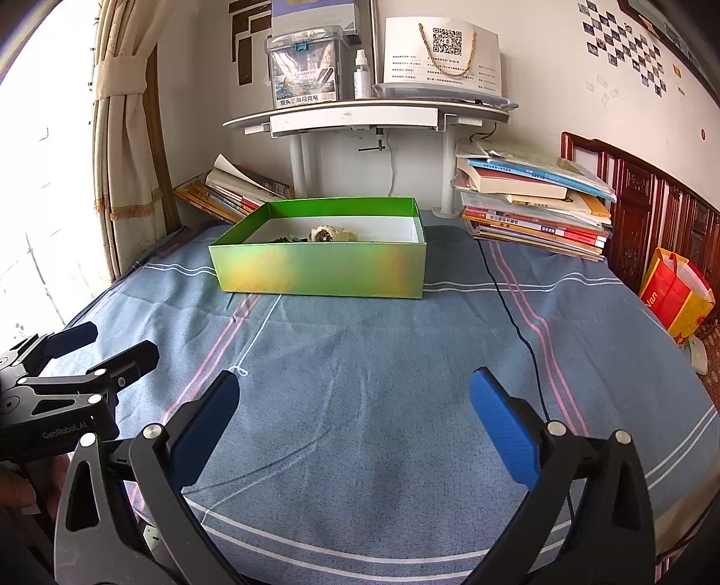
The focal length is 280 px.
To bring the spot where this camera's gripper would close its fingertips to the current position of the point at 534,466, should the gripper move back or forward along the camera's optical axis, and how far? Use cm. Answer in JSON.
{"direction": "back", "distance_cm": 7.7}

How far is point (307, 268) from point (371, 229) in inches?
7.63

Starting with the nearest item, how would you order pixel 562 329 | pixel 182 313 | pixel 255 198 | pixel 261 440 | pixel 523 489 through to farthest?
pixel 523 489 → pixel 261 440 → pixel 562 329 → pixel 182 313 → pixel 255 198

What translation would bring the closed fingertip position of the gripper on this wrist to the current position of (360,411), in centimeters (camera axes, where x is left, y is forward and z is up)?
(-0.2, 7.9, -5.9)

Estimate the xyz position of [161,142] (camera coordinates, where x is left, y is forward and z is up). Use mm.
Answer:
(452, 453, 348)

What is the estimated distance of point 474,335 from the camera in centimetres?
27.2

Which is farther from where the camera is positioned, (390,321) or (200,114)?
(200,114)

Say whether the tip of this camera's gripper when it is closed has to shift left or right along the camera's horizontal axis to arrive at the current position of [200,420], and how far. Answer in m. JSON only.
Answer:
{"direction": "left", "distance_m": 0.051}

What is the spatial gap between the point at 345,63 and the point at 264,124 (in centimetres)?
20.9

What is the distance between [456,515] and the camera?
12.8 centimetres

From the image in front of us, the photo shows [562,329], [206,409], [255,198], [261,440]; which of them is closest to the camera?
[206,409]

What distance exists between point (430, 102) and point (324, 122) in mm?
153

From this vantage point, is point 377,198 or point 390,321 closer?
point 390,321

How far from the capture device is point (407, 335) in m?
0.279

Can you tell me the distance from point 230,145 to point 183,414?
77.0 cm

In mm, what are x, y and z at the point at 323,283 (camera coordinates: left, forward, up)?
(39, 332, 11)

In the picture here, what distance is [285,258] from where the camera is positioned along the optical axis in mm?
318

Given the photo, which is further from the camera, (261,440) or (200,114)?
(200,114)

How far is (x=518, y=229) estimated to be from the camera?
17.15 inches

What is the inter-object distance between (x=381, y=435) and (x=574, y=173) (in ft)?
1.665

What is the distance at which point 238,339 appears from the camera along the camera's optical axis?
0.933 ft

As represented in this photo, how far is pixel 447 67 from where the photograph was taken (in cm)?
37.5

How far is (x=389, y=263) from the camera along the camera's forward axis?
12.04 inches

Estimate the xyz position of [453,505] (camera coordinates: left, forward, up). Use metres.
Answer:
(-0.065, 0.135, -0.141)

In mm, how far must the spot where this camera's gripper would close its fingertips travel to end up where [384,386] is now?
110

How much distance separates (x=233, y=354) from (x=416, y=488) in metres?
0.214

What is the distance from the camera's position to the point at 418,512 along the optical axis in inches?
5.28
